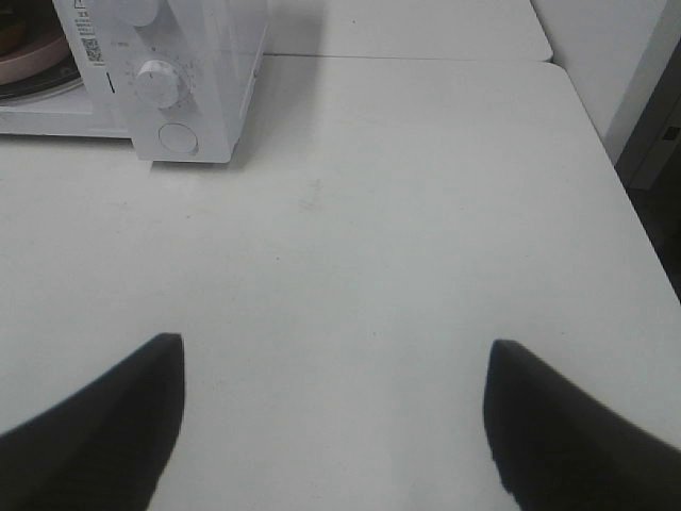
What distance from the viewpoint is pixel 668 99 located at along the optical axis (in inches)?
50.04

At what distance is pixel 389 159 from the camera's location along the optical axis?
21.82 inches

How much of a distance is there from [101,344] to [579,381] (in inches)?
13.98

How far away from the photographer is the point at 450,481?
33.9 cm

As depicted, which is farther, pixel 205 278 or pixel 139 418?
pixel 205 278

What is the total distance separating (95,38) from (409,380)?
369 millimetres

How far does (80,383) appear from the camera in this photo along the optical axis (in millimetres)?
386

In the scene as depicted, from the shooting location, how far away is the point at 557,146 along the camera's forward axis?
568 mm

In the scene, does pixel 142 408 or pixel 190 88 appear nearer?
pixel 142 408

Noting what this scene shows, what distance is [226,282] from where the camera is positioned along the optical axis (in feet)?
1.465

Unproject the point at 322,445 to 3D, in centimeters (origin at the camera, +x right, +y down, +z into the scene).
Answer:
(-1.1, 14.0, 35.4)

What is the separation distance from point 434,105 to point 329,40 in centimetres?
19.4

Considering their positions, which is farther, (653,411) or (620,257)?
(620,257)

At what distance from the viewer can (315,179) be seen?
1.749 ft

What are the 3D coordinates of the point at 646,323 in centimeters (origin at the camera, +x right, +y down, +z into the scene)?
(23.9, 6.9, 41.9)

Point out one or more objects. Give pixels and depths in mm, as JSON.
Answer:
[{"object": "pink plate", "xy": [32, 63], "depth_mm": 542}]

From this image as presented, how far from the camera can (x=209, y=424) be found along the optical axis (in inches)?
14.40

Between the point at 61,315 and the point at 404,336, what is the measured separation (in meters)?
0.272
